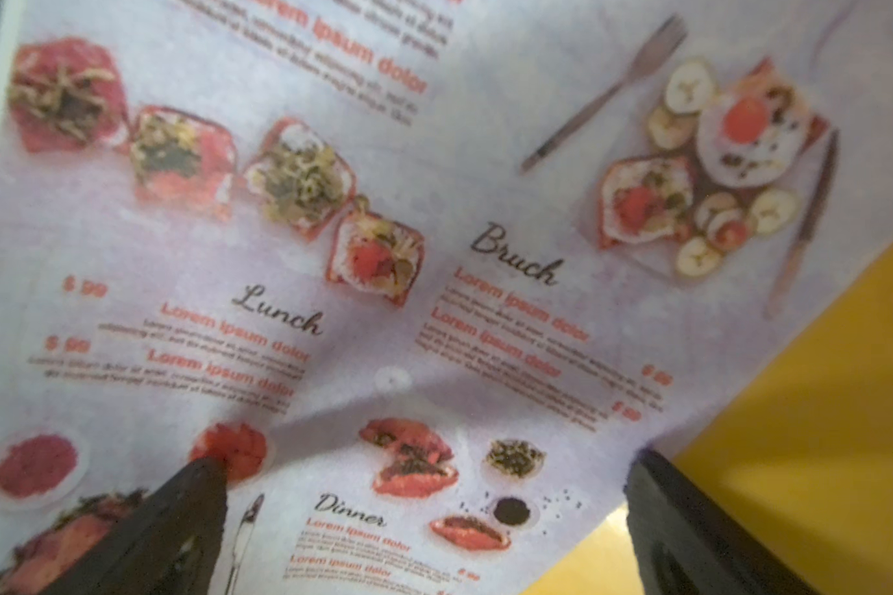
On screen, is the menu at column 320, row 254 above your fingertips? Yes.
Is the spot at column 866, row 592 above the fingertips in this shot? No.
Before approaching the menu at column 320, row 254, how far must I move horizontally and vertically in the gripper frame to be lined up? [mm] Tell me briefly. Go 21 millimeters left and 48 millimeters up.
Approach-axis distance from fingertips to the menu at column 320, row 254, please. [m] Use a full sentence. The forward offset of the menu at column 320, row 254 from the gripper's fingertips along the approach axis is 0.013 meters.
